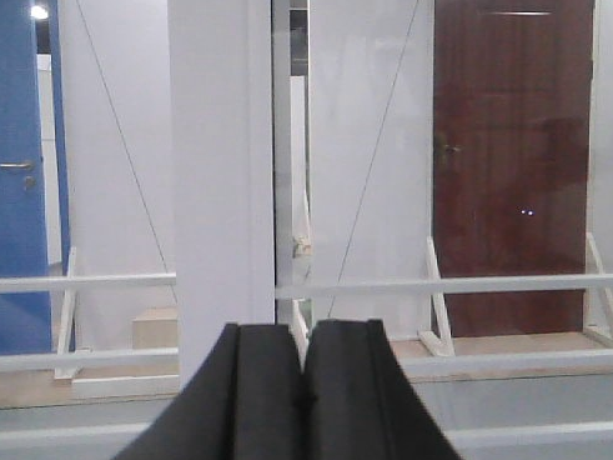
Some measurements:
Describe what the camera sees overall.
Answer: Tall white panels stand upright behind horizontal white rails, with a blue door on the left and a dark reddish-brown door on the right. Dark gripper fingers stick up from the bottom middle of the view. A small light brown box sits on the floor behind the rails.
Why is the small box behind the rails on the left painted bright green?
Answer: The box isn't bright green; it is a light brown or tan colour.
I'd like to know the distance between the white stile seen at (219, 146) and the point at (358, 334). I need it in cm. Tell me briefly.
Answer: Around 38.4 centimetres, point to point.
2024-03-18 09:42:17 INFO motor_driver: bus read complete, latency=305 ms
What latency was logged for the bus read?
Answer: 305 ms
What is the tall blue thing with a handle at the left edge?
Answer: It is a door.
